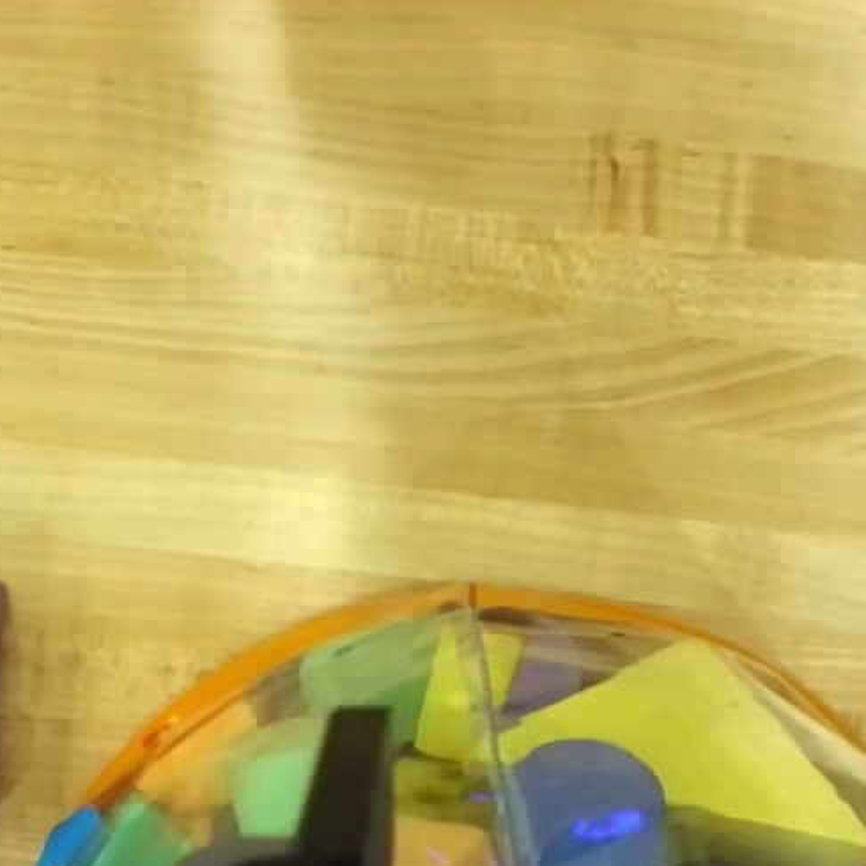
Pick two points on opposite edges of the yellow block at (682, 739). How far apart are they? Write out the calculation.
Actual span ≈ 7.8 cm
Endpoints: (580, 692), (863, 824)
Span in pixels = sqrt((863 - 580)^2 + (824 - 692)^2) = 312 px
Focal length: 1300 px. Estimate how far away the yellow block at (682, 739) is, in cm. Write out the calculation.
Distance = focal length * actual span / span in pixels = 1300 * 7.8 / 312 = 32.5 cm
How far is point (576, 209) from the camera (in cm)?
37.3
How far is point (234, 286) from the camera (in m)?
0.37
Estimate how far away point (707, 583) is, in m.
0.39
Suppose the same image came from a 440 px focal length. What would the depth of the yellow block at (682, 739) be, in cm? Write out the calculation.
Distance = focal length * actual span / span in pixels = 440 * 7.8 / 312 = 11.0 cm
